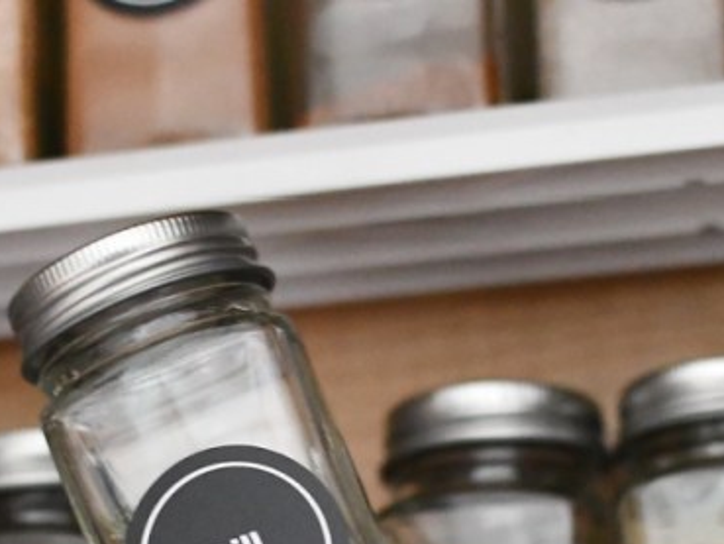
1. distance camera the surface at column 177, row 293
A) 39.7 in B) 75.0 in C) 21.0 in
C
2. What distance separates the surface at column 711, row 495 from the camera?
A) 23.0 in B) 10.8 in
A
3. Between the surface at column 711, row 495 and the screw-top jar lid at column 128, row 273, how far is it?
A) 9.1 in B) 4.9 in
B
4. Which lies at a shorter distance from the camera: the surface at column 352, row 50 or the screw-top jar lid at column 128, row 273?
A) the surface at column 352, row 50 B) the screw-top jar lid at column 128, row 273
B
